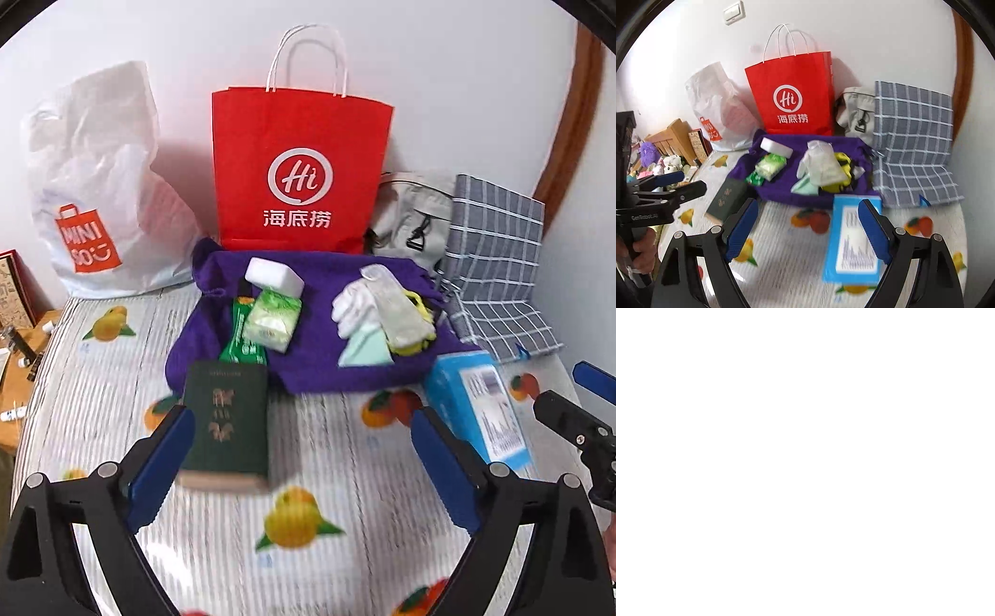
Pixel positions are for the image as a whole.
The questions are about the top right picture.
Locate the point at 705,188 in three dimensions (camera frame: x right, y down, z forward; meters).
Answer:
(-0.122, 0.032, 0.140)

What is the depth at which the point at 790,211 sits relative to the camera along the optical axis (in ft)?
1.02

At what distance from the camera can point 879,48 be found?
1.007 feet

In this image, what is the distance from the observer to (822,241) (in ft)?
0.84

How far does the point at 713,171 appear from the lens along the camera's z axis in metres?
0.44

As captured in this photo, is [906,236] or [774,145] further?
[774,145]

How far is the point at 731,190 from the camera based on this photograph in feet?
0.98

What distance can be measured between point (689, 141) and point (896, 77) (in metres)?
1.19

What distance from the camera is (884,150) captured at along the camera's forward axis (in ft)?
1.08

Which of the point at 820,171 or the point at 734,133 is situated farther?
the point at 734,133

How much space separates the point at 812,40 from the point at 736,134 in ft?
1.29

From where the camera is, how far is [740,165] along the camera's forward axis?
385mm

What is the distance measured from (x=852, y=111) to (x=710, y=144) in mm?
886

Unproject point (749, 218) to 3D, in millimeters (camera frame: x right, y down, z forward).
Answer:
(-43, 41, 93)

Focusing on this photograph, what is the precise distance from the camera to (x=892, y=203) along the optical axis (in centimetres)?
25.9

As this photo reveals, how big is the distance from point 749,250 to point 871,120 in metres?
0.44

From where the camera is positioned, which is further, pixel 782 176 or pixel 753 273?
pixel 782 176

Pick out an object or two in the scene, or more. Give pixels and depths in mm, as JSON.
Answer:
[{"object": "blue box", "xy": [853, 239], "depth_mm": 198}]
